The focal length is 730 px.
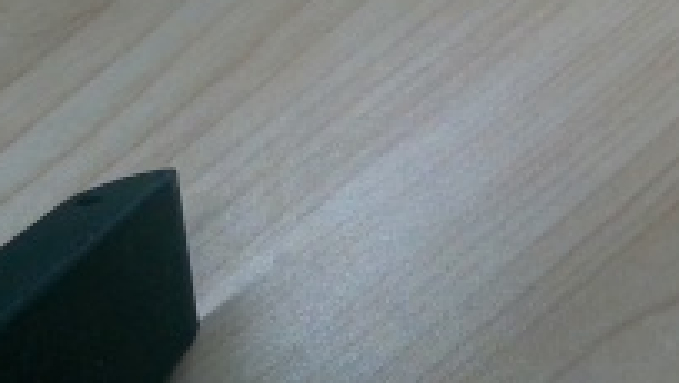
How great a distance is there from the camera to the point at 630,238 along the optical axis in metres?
0.088

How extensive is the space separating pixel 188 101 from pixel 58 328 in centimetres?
5.2

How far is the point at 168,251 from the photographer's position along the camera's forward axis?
0.075m

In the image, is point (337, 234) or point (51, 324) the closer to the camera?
point (51, 324)

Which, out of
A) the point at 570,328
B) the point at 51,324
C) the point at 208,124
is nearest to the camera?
the point at 51,324

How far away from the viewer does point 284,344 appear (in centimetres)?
8.7

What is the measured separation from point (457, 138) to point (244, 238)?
0.101ft

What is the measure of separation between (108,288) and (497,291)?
4.4 cm

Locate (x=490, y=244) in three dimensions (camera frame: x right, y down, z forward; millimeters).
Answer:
(19, 7, 90)

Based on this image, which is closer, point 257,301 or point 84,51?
point 257,301

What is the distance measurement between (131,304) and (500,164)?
4.9cm

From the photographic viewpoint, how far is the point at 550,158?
95mm

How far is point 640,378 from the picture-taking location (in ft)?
0.259

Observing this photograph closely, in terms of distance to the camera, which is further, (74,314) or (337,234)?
(337,234)

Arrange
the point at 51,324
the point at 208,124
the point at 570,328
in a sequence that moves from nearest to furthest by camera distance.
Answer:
the point at 51,324
the point at 570,328
the point at 208,124

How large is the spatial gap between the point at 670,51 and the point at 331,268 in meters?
0.060

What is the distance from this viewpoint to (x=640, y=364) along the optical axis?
0.080m

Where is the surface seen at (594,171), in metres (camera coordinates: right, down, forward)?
(0.034, -0.003, 0.094)

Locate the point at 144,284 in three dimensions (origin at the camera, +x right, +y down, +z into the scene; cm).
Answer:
(-1.7, 0.8, 7.2)

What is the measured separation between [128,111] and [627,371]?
7.5 cm

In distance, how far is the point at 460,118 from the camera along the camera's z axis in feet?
0.330

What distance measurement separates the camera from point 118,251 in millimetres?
68

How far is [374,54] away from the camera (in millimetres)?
108
